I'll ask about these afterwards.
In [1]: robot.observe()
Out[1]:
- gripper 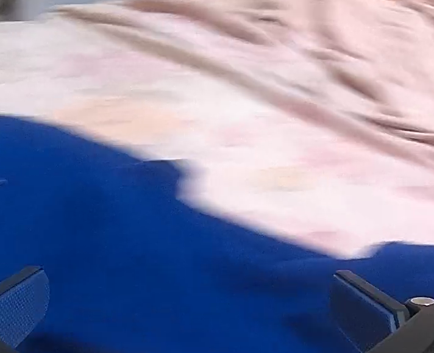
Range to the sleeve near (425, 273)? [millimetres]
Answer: 199 millimetres
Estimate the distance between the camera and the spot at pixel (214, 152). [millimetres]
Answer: 346 millimetres
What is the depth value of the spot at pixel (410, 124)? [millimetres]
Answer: 377 millimetres
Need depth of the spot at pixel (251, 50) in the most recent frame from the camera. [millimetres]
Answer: 497 millimetres
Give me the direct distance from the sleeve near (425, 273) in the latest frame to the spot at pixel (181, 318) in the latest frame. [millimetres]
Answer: 118 millimetres
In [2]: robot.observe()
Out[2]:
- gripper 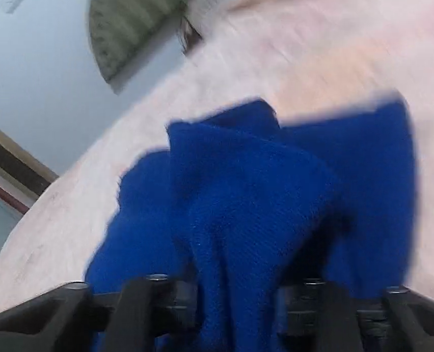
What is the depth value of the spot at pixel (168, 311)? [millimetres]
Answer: 94 millimetres
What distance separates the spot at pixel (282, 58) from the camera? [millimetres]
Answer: 300 millimetres
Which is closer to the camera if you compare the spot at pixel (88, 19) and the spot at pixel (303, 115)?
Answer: The spot at pixel (303, 115)
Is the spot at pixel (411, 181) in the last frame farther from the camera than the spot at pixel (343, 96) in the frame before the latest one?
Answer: No
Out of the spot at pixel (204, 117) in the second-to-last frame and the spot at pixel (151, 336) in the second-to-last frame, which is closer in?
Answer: The spot at pixel (151, 336) in the second-to-last frame
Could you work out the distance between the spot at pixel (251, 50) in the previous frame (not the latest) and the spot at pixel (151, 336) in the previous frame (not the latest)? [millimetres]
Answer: 379 millimetres
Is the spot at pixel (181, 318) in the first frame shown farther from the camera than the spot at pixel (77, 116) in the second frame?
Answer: No
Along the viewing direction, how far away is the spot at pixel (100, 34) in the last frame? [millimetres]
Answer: 1245 millimetres
